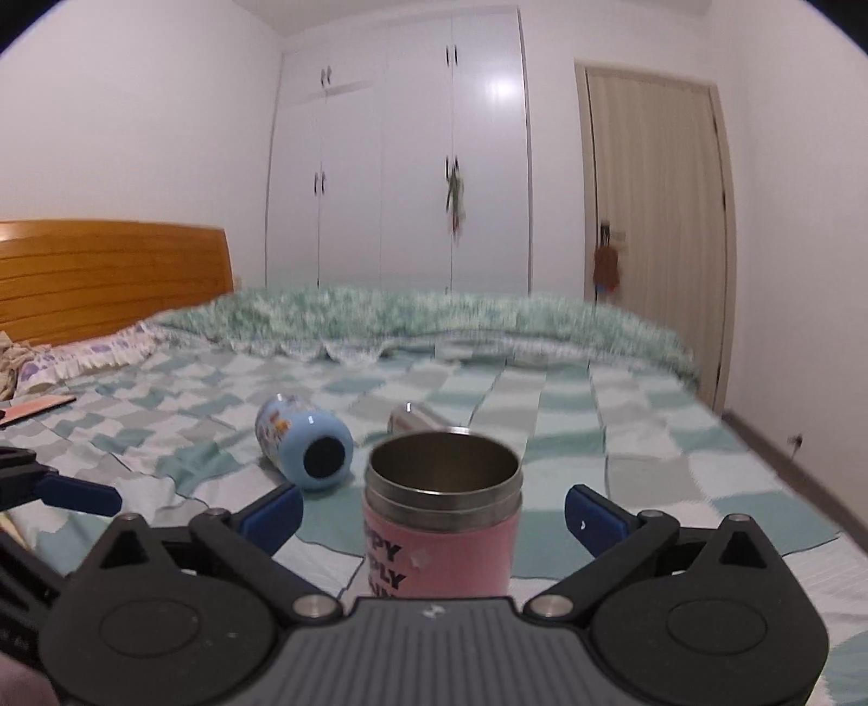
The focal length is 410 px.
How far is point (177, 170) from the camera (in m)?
1.556
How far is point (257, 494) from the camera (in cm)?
35.0
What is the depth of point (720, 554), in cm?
6.3
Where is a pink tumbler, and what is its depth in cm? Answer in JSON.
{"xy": [453, 498], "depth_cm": 16.2}
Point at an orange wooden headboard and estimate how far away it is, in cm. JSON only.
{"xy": [128, 278], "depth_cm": 133.0}
